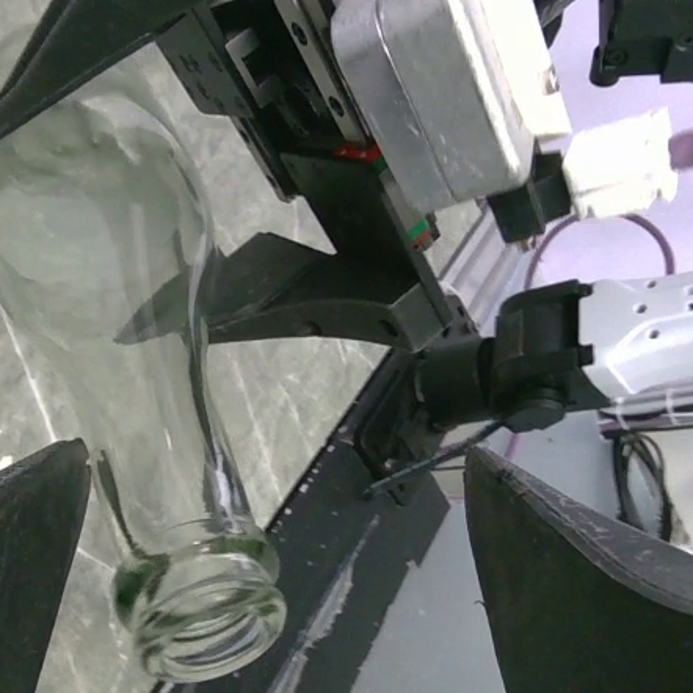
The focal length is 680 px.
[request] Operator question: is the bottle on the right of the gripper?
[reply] no
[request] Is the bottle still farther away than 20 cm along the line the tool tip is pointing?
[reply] no
